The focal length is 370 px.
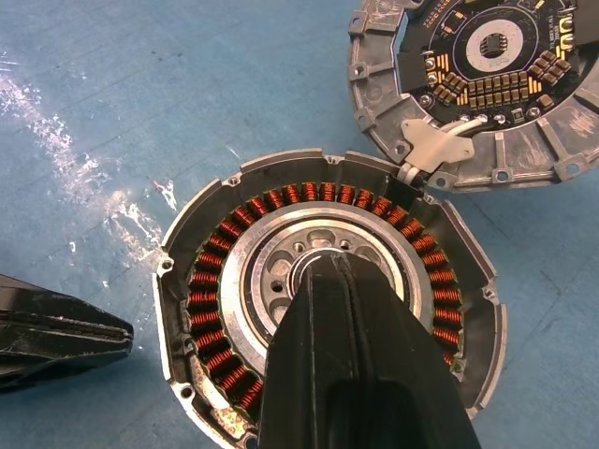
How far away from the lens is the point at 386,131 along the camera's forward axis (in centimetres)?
12.1

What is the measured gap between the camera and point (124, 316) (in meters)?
0.129

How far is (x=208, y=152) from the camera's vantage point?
172 mm

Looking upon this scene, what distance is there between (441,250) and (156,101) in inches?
6.20

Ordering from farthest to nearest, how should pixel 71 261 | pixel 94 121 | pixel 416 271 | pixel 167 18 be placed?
pixel 167 18
pixel 94 121
pixel 71 261
pixel 416 271

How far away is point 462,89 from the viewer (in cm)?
11.2

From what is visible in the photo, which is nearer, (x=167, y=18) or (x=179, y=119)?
(x=179, y=119)

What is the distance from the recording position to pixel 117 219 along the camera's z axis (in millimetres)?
152

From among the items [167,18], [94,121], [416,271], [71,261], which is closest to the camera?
[416,271]

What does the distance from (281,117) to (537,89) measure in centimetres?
11.3

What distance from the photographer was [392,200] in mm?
122

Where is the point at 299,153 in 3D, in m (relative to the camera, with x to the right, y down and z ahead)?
(0.001, -0.023, 0.123)

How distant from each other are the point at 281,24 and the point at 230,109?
0.266 ft

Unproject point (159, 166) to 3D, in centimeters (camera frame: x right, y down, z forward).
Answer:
(-6.1, -2.6, 16.7)

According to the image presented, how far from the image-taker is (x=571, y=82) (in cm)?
9.7

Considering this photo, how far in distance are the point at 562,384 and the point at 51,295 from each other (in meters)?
0.165

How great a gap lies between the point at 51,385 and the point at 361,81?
0.143m

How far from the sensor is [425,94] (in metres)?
0.118

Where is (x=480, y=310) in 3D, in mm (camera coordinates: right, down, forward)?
(51, 24, 101)

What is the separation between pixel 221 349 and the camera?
9.9 centimetres

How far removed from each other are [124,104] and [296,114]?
89mm

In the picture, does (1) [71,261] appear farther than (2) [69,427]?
Yes

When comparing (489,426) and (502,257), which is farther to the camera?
(502,257)
